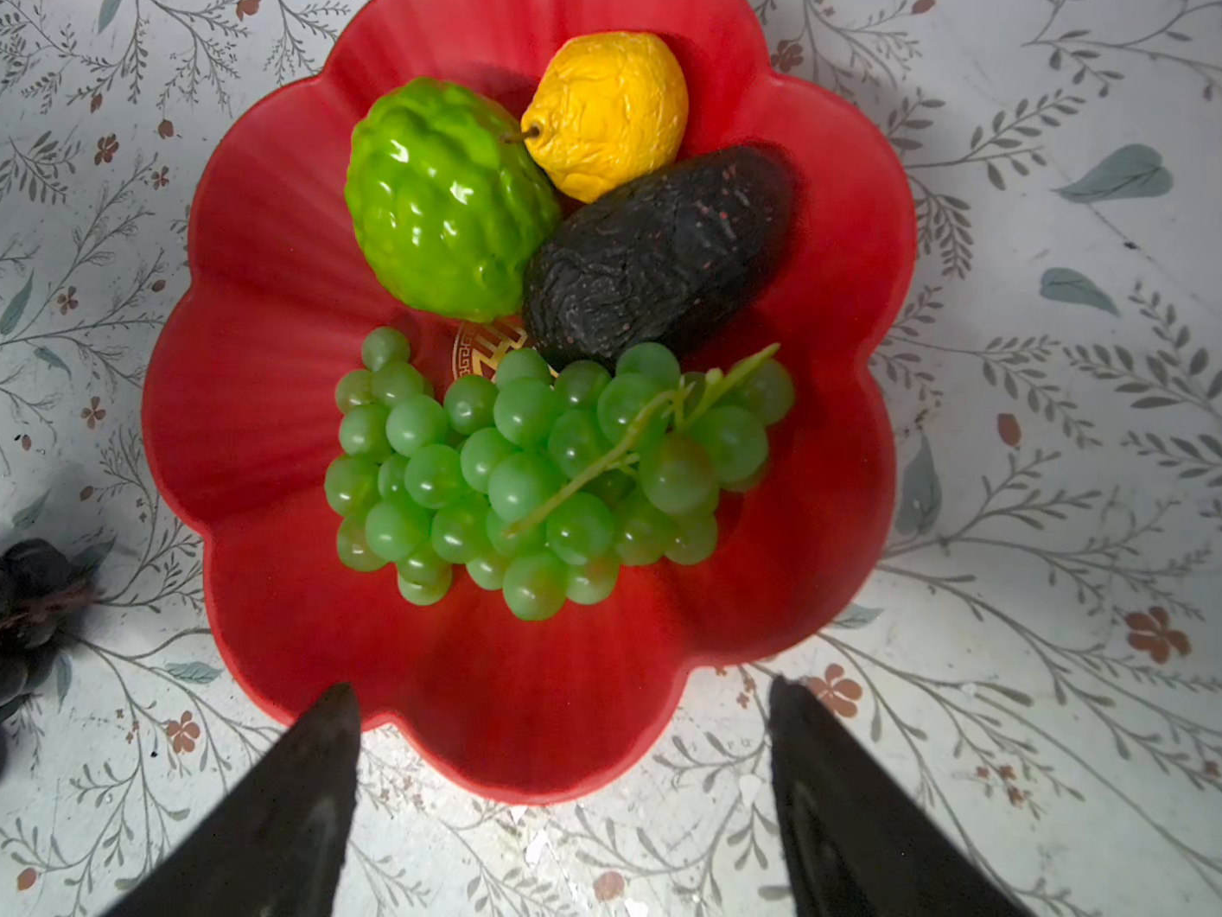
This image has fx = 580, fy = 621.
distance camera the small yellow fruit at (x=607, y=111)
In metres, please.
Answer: 0.175 m
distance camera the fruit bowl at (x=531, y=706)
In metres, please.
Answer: 0.174 m
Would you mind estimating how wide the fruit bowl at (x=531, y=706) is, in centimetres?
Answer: 24.4 cm
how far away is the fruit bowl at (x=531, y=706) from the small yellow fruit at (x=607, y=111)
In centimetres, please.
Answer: 16.8 cm
